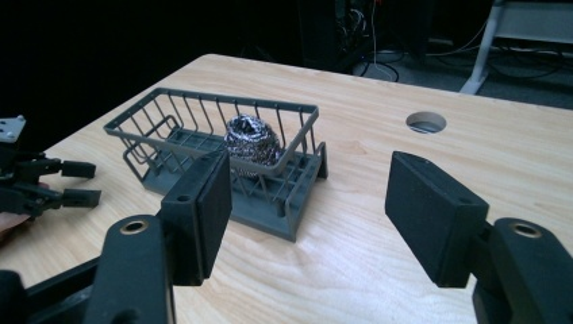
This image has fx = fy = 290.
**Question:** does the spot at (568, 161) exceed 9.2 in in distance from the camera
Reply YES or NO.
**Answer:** YES.

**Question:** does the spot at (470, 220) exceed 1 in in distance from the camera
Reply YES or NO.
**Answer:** YES.

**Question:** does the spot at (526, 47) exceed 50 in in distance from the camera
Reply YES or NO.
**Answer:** YES.

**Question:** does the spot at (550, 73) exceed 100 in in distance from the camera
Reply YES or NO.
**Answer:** NO.

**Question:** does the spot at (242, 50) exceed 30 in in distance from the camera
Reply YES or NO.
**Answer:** YES.

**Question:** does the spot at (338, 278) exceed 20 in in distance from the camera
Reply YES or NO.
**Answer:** NO.

